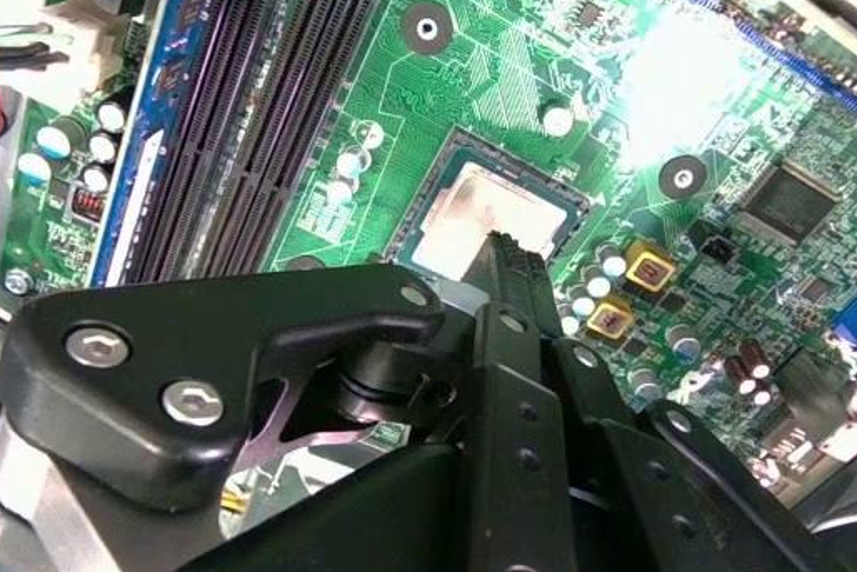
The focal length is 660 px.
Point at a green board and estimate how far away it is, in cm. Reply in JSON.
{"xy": [661, 82], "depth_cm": 16.0}
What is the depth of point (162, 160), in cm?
16.4
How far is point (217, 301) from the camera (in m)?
0.087
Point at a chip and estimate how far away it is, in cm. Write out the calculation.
Pixel: (786, 207)
Endpoints: (770, 237), (804, 178)
Apparent size = √((804 − 770)² + (237 − 178)²) = 68 px
True size ≈ 1.7 cm
Distance from the camera = focal length × true size / apparent size = 660 × 1.7 / 68 = 16.5 cm
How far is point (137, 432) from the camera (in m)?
0.064
